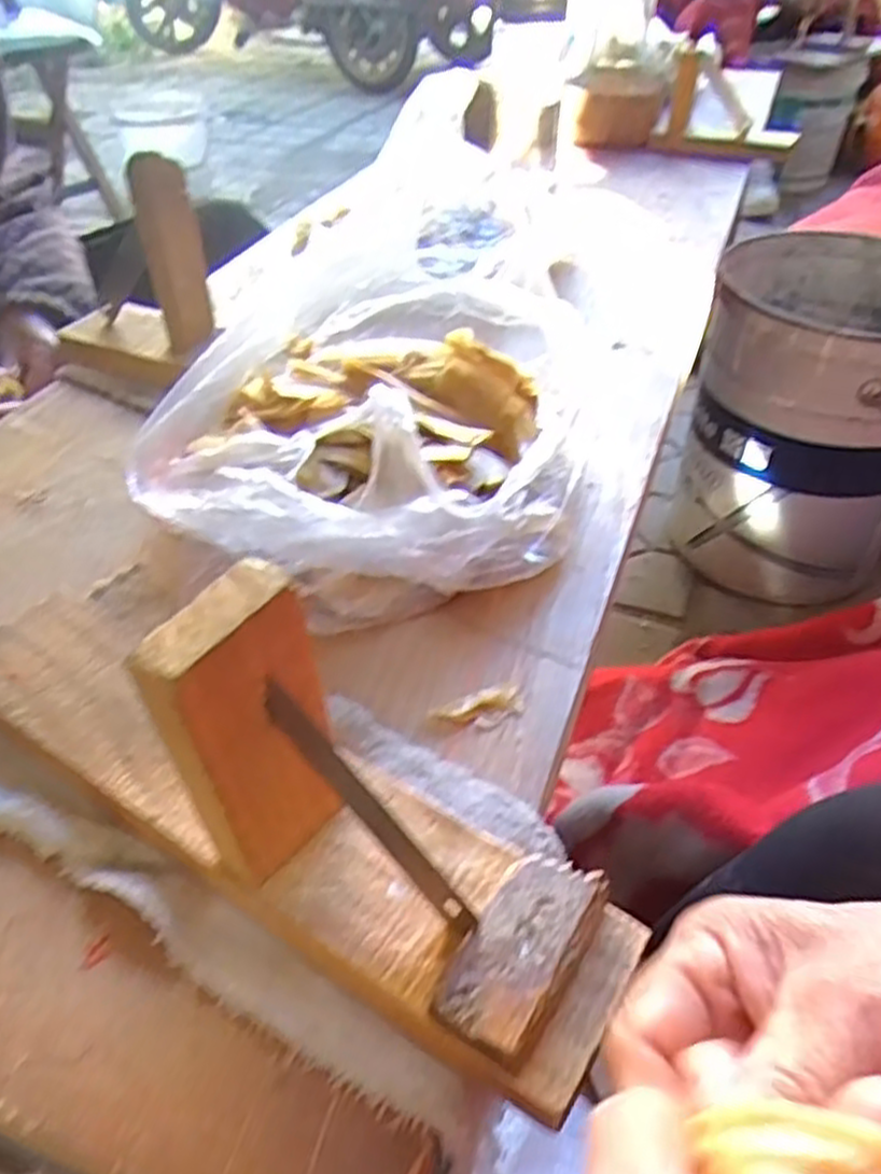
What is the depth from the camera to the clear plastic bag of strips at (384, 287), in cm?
41.8
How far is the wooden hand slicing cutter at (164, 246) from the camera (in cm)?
51.3
